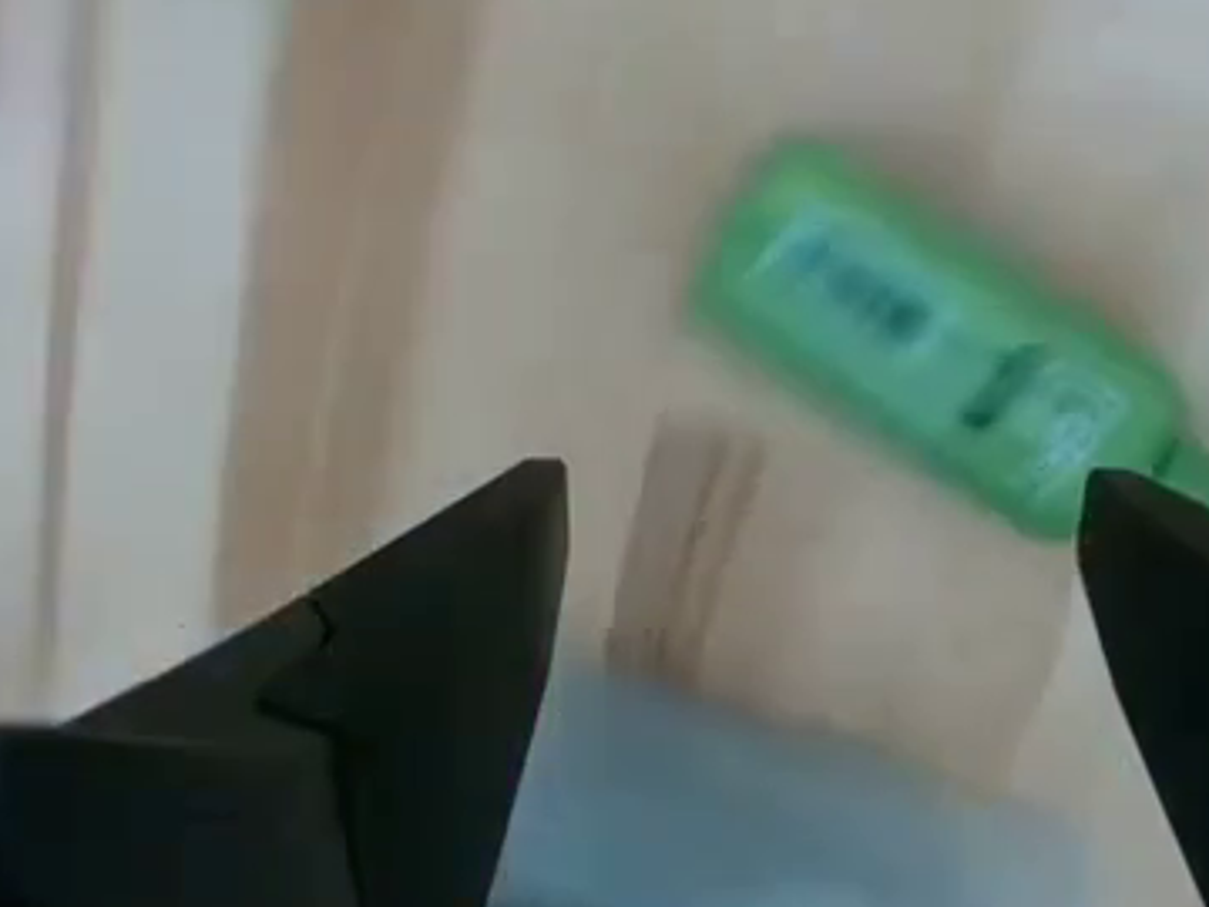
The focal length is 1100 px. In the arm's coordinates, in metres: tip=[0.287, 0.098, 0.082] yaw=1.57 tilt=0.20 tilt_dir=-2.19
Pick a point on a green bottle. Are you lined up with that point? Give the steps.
Green bottle: pixel (868, 300)
Going straight down, the gripper lands at: (865, 342)
Offset right in the image ≈ 0.000 m
Offset up in the image ≈ 0.006 m
Image right, in the arm's axes = (cos(yaw), sin(yaw)) = (cos(1.57), sin(1.57)) = (0.001, 1.000)
Image up, in the arm's axes = (-sin(yaw), cos(yaw)) = (-1.000, 0.001)
Move = offset right · image right + offset up · image up = 0.000 · (0.001, 1.000) + 0.006 · (-1.000, 0.001) = (-0.006, 0.000) m
Target = tip + move = (0.287, 0.098) + (-0.006, 0.000) = (0.281, 0.098) m
Distance to move = √((-0.006)² + 0.000²) = 0.006 m
Lined up (within 0.02 m)? 0.006 < 0.02, so yes
